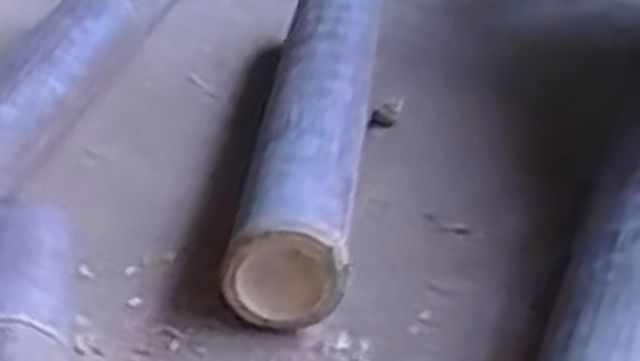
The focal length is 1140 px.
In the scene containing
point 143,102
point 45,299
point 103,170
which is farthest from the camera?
point 143,102

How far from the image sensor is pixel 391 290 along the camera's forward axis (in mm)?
773

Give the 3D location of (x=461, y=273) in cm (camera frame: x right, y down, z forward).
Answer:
(9.5, 6.3, 78.0)

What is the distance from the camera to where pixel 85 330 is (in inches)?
28.89

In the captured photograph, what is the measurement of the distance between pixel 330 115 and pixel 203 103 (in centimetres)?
21.4

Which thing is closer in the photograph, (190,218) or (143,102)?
(190,218)

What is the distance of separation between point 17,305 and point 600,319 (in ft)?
1.072

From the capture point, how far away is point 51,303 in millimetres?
639

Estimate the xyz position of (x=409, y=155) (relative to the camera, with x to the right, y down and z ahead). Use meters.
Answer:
(0.069, -0.019, 0.905)

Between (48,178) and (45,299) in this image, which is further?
(48,178)

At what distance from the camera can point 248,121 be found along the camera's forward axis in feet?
3.242

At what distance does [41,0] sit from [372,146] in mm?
458

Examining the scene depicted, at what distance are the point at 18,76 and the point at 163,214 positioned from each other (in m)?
0.153

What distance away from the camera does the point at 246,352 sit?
0.727 m

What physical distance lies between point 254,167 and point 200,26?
0.362 meters

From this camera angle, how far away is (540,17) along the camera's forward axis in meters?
1.100

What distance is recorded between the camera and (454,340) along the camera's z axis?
729mm

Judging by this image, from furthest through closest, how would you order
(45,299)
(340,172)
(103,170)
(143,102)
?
1. (143,102)
2. (103,170)
3. (340,172)
4. (45,299)

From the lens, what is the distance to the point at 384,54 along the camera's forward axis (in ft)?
3.398

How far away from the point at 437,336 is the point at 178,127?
1.180ft

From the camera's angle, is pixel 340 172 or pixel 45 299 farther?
pixel 340 172

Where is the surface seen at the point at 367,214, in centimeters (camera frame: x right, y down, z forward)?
(3.4, 2.5, 83.9)

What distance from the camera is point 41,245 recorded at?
690 millimetres
